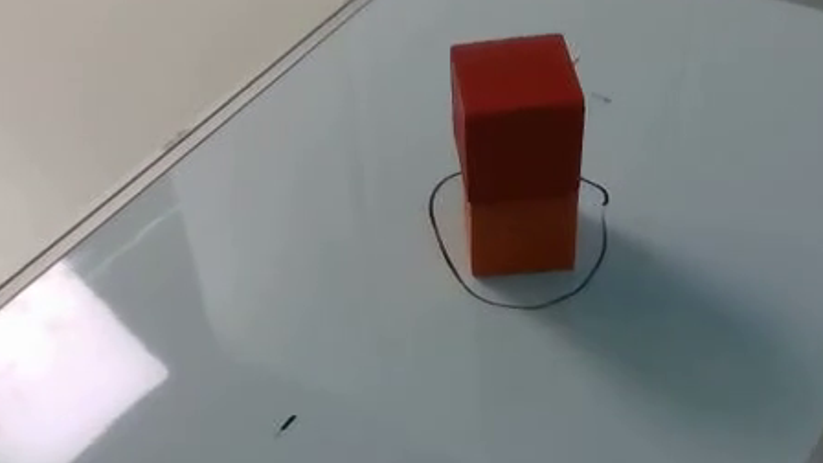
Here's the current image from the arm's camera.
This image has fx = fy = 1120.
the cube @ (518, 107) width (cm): 5.5
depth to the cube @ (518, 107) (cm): 45.8
